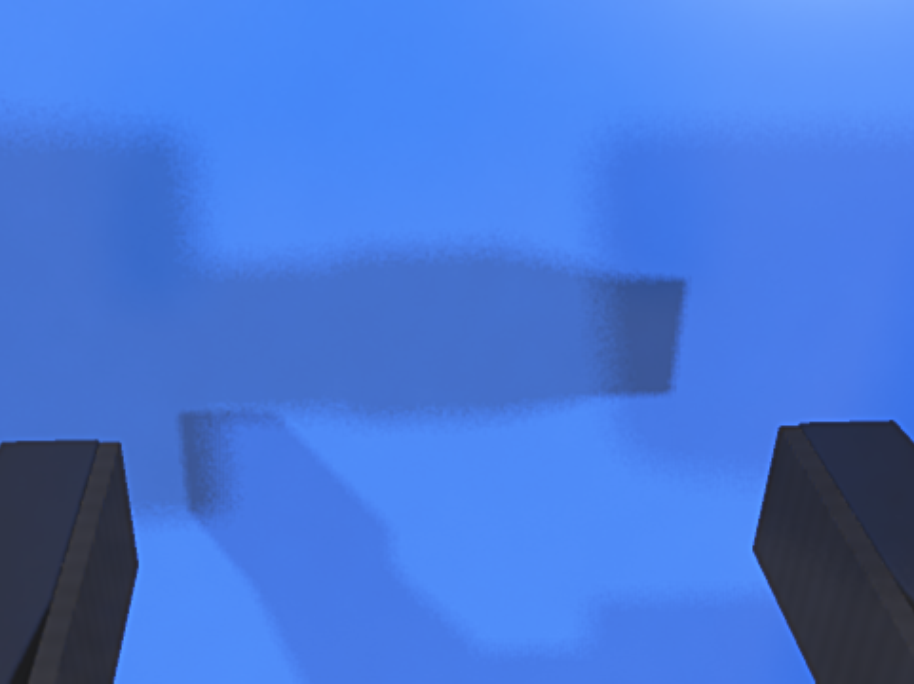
Operator: left/right + up/down from the tool axis to the tray at 348,196
[A] left: 0.010 m and down: 0.021 m
[B] left: 0.010 m and up: 0.021 m
Robot: B
Operator: Straight-line distance, gripper fingertips to point 861,320?
[A] 0.135 m
[B] 0.059 m
[C] 0.089 m
[D] 0.039 m
Robot: B
Operator: What is the vertical displacement of point 721,683 from the gripper axis in the end effector's frame?
[A] up: 0.061 m
[B] down: 0.061 m
Robot: B
